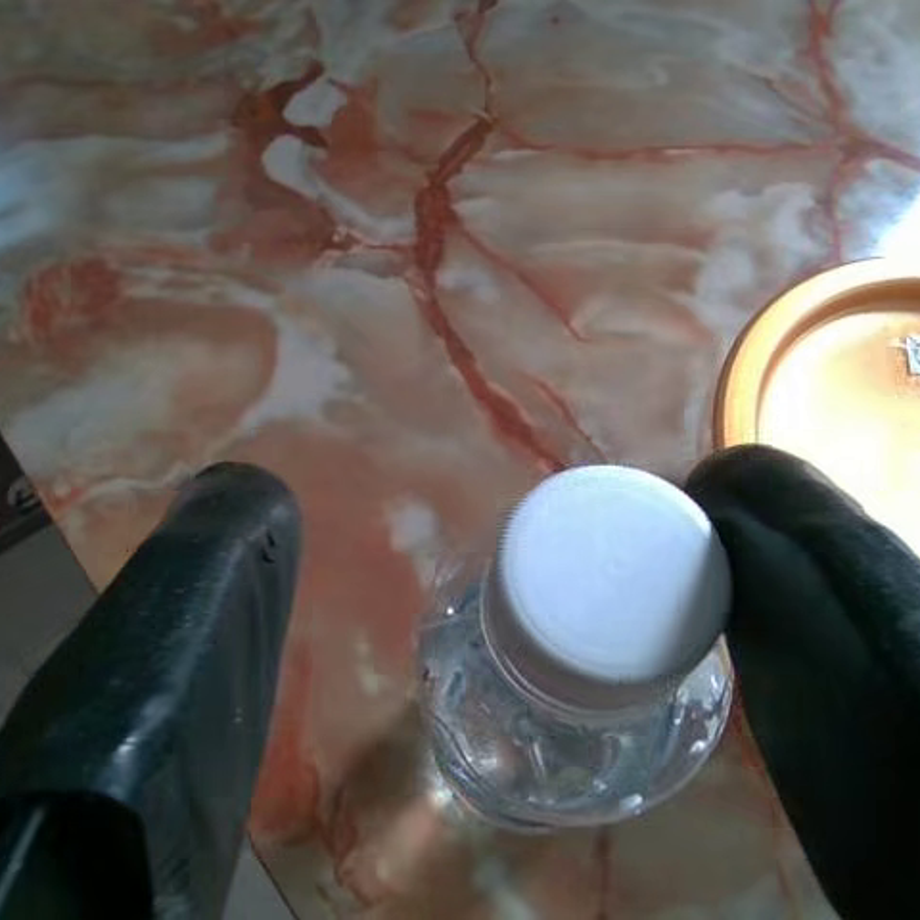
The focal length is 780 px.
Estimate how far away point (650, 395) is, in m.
0.255
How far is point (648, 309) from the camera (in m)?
0.270
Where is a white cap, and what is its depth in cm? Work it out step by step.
Location: (608, 602)
Opposite edges: (580, 707), (639, 471)
Size in pixels = √((639 - 580)² + (707 - 471)²) = 243 px
Physical size ≈ 2.9 cm
Depth = focal length · physical size / size in pixels = 780 · 2.9 / 243 = 9.3 cm
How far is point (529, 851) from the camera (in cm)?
19.7
